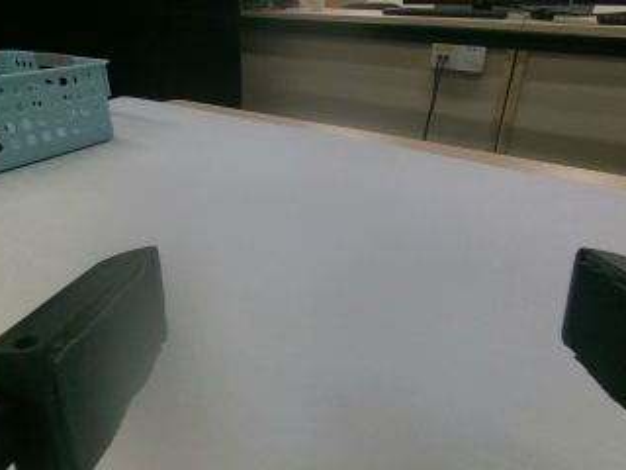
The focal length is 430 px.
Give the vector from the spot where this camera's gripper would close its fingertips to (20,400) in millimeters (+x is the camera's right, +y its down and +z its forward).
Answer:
(-49, 15, -57)

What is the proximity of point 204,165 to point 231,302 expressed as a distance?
21.5 cm

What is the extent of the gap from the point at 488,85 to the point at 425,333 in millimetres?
1354

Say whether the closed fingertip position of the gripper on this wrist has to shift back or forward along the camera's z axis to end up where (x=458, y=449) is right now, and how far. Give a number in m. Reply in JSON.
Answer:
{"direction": "forward", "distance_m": 0.049}

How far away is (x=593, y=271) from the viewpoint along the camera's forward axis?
0.081m

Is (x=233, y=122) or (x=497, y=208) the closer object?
(x=497, y=208)

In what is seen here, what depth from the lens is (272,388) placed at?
0.614 ft

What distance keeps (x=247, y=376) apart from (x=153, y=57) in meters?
1.156

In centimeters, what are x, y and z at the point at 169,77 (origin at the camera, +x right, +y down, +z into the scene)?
(-40.2, -44.2, 119.9)

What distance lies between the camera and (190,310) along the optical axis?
232 millimetres

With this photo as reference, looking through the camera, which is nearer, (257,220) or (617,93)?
(257,220)

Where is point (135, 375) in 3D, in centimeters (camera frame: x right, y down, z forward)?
(-3.2, 2.5, 7.7)

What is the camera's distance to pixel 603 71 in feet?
3.931

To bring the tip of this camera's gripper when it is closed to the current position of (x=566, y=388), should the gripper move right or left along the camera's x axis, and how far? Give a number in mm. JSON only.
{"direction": "right", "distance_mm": 100}

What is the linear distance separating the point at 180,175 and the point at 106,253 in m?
0.131

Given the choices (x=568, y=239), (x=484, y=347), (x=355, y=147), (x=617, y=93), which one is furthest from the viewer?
(x=617, y=93)

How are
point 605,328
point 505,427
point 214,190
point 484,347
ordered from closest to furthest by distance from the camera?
1. point 605,328
2. point 505,427
3. point 484,347
4. point 214,190

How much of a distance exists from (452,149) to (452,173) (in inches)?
5.30

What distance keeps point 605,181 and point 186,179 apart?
1.393 ft

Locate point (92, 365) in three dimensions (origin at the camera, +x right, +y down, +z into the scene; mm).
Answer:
(-32, 19, 63)

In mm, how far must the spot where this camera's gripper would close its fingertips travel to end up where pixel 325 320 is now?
119

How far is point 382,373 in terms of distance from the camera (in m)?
0.193

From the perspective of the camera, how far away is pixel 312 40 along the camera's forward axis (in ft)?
5.085

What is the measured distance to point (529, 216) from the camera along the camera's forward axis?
0.323 metres

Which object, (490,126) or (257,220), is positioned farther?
(490,126)

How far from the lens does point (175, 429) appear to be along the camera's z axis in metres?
0.171

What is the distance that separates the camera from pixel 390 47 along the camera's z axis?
143.4 cm
